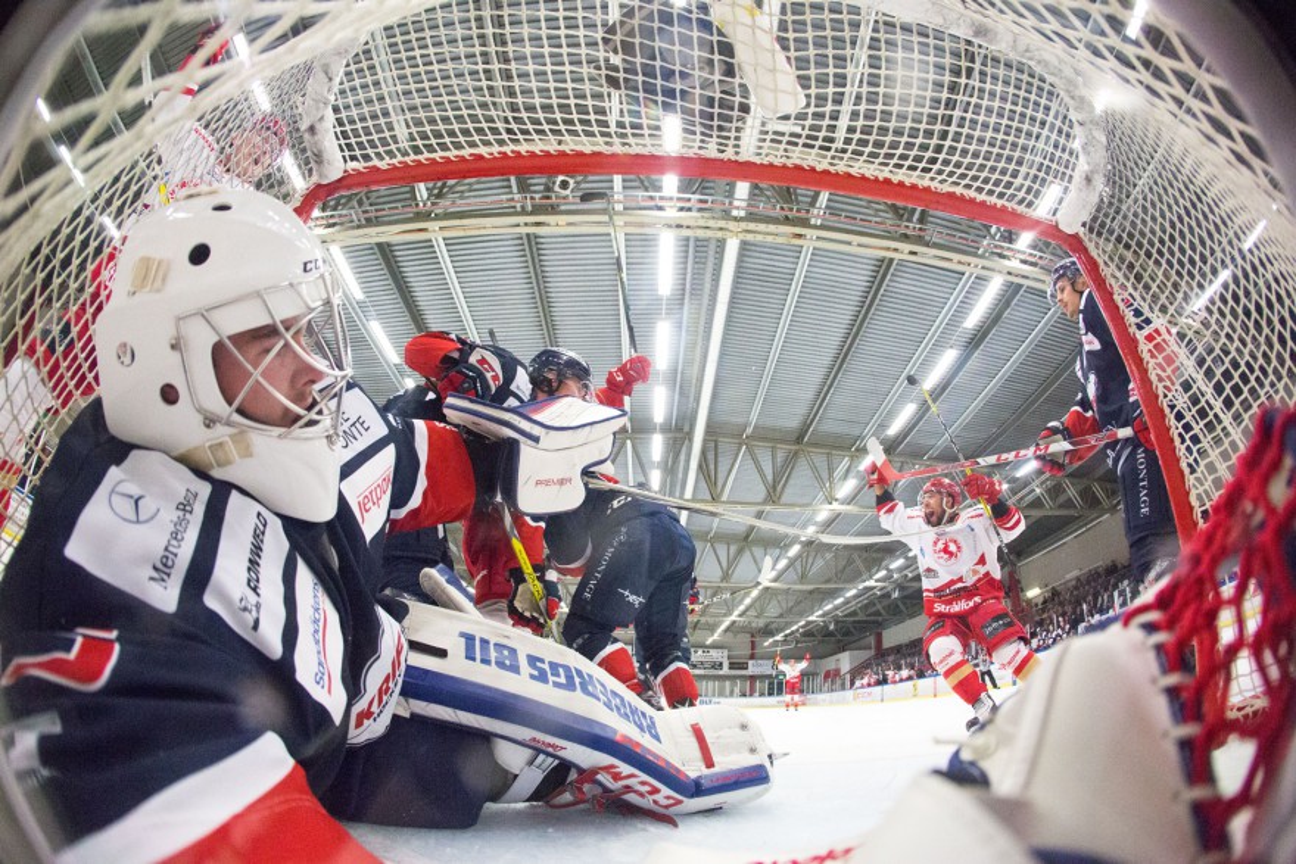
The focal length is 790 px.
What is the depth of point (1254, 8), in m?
1.012
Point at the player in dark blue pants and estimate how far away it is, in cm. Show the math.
Location: (1112, 414)
Opposite edges: (1062, 261), (1159, 576)
Size in pixels = sqrt((1159 - 1062)^2 + (576 - 261)^2) = 330 px
Actual size: about 138.0 cm
Depth = focal length * actual size / size in pixels = 790 * 138.0 / 330 = 330.4 cm
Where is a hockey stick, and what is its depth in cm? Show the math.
Location: (747, 521)
Opposite edges: (585, 483), (924, 533)
Size in pixels = sqrt((924 - 585)^2 + (533 - 483)^2) = 343 px
Actual size: about 125.9 cm
Depth = focal length * actual size / size in pixels = 790 * 125.9 / 343 = 290.0 cm
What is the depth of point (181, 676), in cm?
113.0
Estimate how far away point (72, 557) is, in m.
1.162
